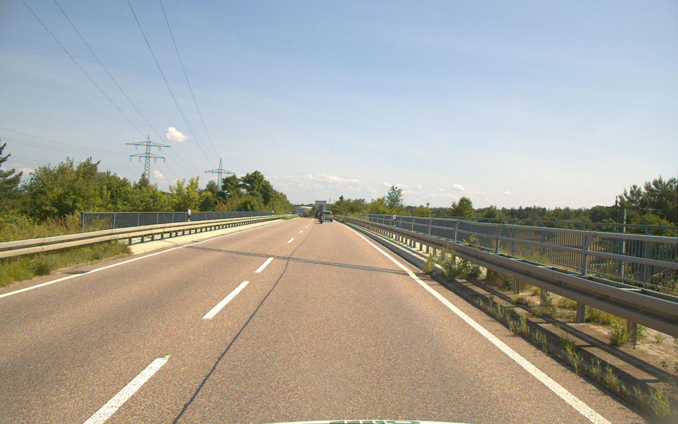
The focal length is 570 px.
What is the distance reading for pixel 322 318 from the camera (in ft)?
27.6

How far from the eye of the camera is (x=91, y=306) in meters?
9.17

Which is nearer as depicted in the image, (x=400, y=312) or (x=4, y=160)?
(x=400, y=312)

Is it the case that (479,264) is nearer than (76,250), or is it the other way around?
(479,264)

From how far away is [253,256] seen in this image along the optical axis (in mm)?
18912

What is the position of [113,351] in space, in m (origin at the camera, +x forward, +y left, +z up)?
(6.35, 2.57, -1.52)

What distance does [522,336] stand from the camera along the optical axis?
286 inches

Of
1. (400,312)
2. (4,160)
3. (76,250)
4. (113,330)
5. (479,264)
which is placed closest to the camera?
(113,330)

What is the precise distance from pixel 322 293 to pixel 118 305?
365cm

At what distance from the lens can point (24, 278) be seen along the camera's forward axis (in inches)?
453

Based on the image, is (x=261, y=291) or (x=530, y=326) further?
(x=261, y=291)

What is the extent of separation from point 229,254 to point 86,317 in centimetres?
1111

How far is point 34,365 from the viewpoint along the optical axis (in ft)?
18.9

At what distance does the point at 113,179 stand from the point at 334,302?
52.9m

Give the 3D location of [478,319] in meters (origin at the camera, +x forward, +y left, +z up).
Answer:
(8.44, -1.98, -1.56)

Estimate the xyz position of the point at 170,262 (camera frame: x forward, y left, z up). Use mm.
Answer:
(16441, 5013, -1491)

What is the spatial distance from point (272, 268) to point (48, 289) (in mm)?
5748

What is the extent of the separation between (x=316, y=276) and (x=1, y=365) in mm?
8392

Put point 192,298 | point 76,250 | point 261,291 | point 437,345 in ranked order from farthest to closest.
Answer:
point 76,250 → point 261,291 → point 192,298 → point 437,345

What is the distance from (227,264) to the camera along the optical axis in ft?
53.9

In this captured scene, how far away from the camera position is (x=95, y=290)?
35.7 feet

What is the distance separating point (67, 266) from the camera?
13.7m

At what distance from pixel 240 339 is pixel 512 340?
3372 mm
